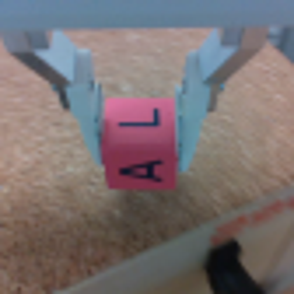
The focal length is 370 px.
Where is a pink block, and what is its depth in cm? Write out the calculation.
Location: (138, 152)
Edge pixels: (140, 99), (140, 187)
Apparent span = 187 - 99 = 88 px
Actual span ≈ 4.8 cm
Distance = focal length × actual span / apparent span = 370 × 4.8 / 88 = 20.2 cm
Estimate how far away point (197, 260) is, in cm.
24.1
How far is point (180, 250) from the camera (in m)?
0.21
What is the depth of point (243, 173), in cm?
23.0
